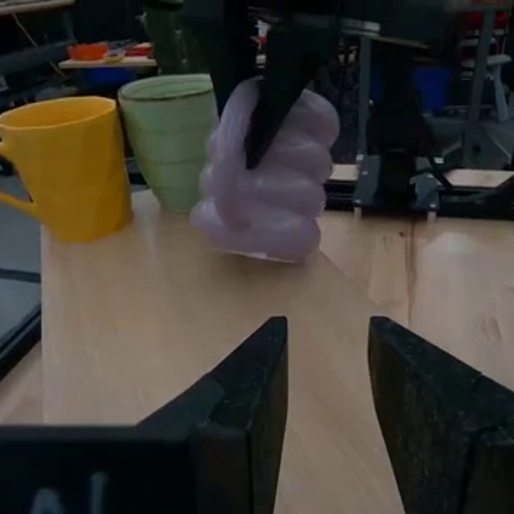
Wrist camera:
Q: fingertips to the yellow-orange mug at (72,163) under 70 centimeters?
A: yes
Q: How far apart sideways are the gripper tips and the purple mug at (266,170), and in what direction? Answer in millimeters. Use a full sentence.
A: Measured sideways from the fingers, the position of the purple mug at (266,170) is 26 millimeters to the left.
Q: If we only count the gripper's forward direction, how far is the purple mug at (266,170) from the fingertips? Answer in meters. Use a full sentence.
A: In the pointing direction, the distance still to close between the jaws and the purple mug at (266,170) is 0.171 meters.
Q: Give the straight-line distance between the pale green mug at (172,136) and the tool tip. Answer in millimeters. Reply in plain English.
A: Straight-line range from the fingertips to the pale green mug at (172,136): 301 millimeters.
